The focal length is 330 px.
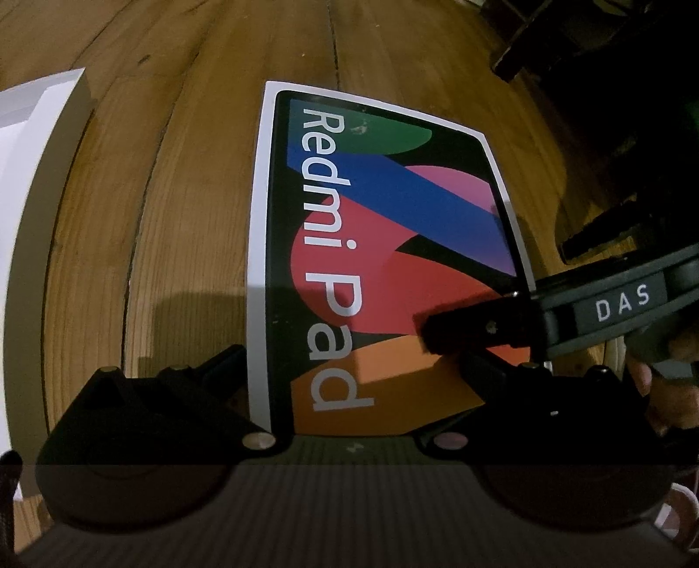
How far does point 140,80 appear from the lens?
17.9 cm

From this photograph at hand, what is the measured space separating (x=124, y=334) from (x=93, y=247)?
0.052 metres

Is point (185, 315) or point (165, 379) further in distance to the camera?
point (185, 315)

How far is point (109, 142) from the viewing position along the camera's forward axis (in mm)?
153

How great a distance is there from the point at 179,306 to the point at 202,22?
300 millimetres

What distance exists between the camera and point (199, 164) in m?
0.177

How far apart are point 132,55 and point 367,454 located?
330 mm

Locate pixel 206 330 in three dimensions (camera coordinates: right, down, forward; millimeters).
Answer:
(-73, 22, 148)

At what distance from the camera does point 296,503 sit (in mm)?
48

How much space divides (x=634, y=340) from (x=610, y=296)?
0.063m

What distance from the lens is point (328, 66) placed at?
26.4cm

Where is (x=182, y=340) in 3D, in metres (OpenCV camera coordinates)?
(-0.083, 0.027, 0.141)

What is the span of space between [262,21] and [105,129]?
0.220m

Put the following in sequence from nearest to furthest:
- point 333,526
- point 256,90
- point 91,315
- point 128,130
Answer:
1. point 333,526
2. point 91,315
3. point 128,130
4. point 256,90

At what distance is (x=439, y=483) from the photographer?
5.3 centimetres

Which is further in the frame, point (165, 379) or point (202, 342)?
point (202, 342)

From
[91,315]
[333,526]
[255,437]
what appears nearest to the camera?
[333,526]

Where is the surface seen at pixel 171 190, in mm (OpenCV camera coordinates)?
(-106, -54, 163)

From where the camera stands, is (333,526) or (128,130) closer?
(333,526)

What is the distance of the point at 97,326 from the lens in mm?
123

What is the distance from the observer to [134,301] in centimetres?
13.6

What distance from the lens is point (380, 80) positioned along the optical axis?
0.286 meters

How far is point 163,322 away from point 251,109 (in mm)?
162
